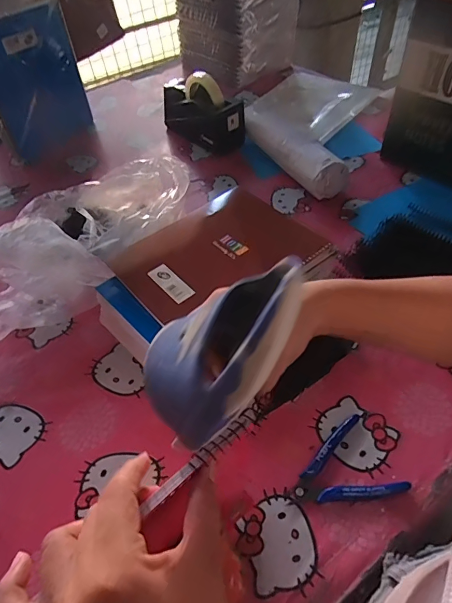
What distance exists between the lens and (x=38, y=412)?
0.505 metres

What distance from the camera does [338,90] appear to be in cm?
103.4

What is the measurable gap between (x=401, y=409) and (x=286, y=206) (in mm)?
417

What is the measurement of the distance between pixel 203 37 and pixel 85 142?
47.1 centimetres

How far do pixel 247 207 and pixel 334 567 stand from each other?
446mm

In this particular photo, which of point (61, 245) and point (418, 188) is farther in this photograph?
point (418, 188)

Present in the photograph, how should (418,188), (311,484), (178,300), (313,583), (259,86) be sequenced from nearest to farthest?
(313,583) → (311,484) → (178,300) → (418,188) → (259,86)

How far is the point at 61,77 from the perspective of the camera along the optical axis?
2.977ft

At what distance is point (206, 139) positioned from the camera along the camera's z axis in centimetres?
86.7

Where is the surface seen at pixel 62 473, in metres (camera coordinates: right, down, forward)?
(-0.183, 0.191, 0.454)

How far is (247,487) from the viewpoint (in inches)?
16.75

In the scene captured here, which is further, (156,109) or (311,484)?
(156,109)

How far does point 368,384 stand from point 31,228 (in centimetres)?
48.6

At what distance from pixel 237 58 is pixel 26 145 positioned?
590 mm

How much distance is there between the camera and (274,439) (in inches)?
18.00

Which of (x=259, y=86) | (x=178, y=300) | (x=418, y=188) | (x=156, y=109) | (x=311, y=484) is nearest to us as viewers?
(x=311, y=484)

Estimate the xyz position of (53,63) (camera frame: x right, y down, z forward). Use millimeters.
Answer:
(-374, -516, 880)

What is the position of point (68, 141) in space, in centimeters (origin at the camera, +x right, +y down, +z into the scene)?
(-35.8, -36.3, 92.4)

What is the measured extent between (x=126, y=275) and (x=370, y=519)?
1.338 ft

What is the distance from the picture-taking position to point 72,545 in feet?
0.694

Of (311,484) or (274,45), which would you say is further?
(274,45)

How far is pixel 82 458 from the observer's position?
0.463 metres

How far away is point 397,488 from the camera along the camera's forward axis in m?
0.407
